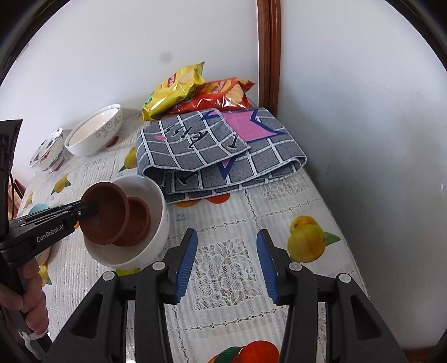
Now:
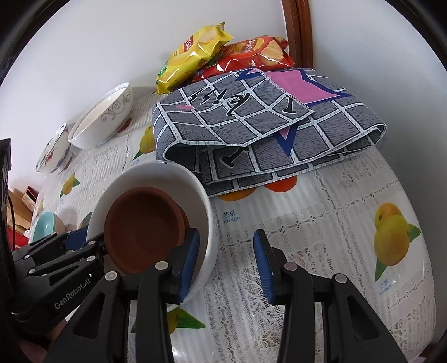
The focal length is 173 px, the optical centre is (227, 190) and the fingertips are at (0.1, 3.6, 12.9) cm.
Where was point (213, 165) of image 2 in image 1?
[173, 182]
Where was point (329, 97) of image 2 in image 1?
[267, 135]
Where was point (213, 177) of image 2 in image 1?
[172, 190]
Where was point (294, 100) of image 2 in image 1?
[238, 138]
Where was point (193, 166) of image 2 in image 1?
[160, 181]
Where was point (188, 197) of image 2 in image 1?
[154, 200]
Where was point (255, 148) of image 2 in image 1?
[202, 172]
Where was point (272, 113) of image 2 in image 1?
[219, 148]
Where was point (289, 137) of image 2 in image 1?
[228, 166]
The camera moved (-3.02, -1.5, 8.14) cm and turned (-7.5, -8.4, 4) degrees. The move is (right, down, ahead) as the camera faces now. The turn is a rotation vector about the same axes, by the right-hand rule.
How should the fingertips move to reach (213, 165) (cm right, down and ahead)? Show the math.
In image 1: (173, 182)
Lens distortion: too large to triangulate
Estimated depth ≈ 16.3 cm
Right of the camera = (x - centre x) × depth / focal length = (213 - 227) × 16.3 / 173 = -1.3 cm
Down from the camera = (y - centre y) × depth / focal length = (165 - 190) × 16.3 / 173 = -2.4 cm
Offset = (right, down, depth) - fingertips = (-1.3, -2.4, 16.3) - (0.1, 3.6, 12.9) = (-1.4, -6.0, 3.4) cm
If I closed now, would that point be between the fingertips? no
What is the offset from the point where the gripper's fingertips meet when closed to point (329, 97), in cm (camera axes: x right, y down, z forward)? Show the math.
In image 1: (267, 135)
Lens distortion: too large to triangulate
Estimated depth ≈ 16.1 cm
Right of the camera ≈ 12.6 cm
Down from the camera ≈ -11.4 cm
Offset = (right, down, depth) - fingertips = (12.6, -11.4, 16.1) - (0.1, 3.6, 12.9) = (12.5, -15.0, 3.2) cm
If I closed now, would that point be between the fingertips? no
